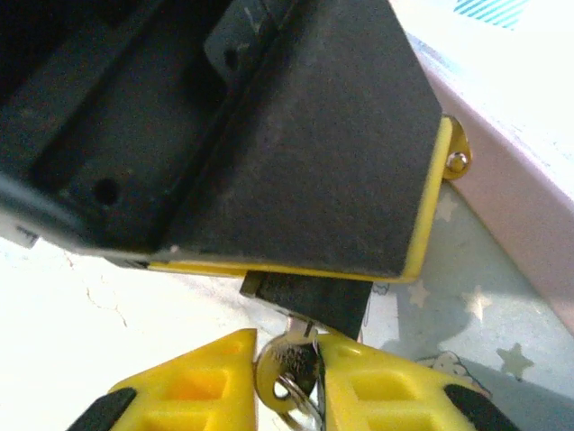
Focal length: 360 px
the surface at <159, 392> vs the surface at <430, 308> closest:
surface at <159, 392>
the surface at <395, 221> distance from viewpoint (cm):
6.1
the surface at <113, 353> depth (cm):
16.1
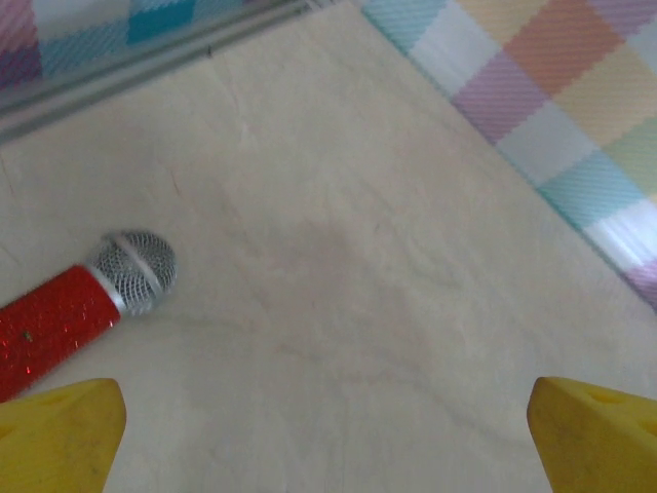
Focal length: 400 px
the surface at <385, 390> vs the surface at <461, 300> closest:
surface at <385, 390>
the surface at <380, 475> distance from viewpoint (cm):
28.3
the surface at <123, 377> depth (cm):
23.6
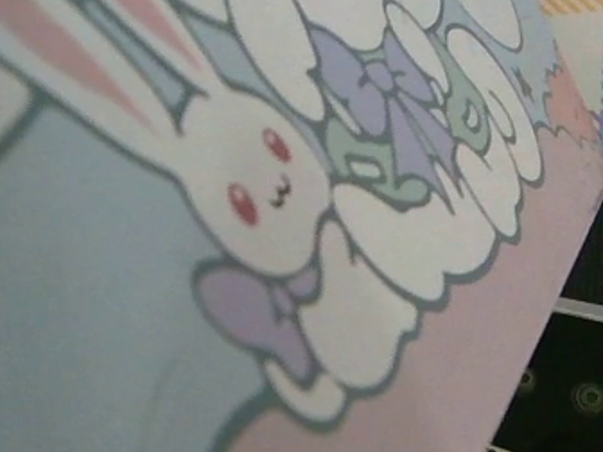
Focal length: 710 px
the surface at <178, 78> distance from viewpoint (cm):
6.3
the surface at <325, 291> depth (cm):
6.6
